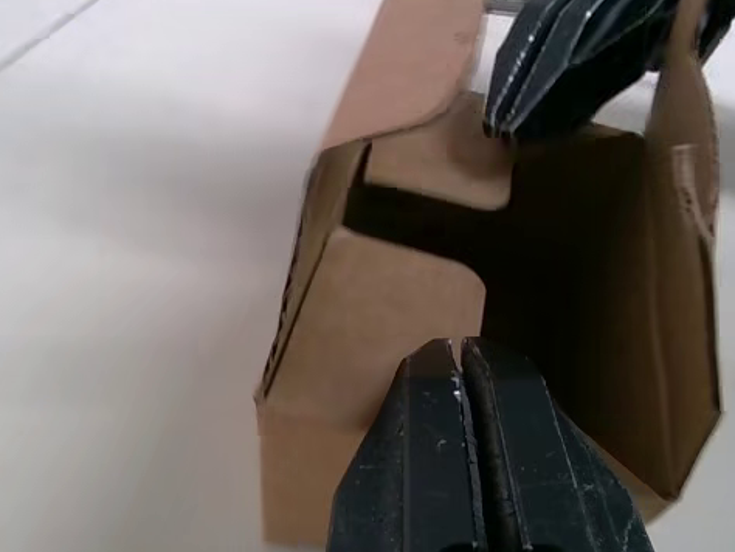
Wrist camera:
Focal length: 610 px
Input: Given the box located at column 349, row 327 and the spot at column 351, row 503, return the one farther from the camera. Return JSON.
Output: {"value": "box located at column 349, row 327"}
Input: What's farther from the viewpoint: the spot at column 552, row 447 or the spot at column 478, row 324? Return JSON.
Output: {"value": "spot at column 478, row 324"}
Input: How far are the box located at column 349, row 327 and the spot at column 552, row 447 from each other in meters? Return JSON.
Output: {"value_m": 0.046}
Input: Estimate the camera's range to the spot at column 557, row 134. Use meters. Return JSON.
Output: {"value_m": 0.137}
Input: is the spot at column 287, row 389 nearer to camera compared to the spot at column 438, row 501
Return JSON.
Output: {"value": false}
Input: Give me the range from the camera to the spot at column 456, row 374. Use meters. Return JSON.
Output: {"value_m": 0.078}
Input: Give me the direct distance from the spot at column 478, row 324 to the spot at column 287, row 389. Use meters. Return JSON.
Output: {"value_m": 0.035}
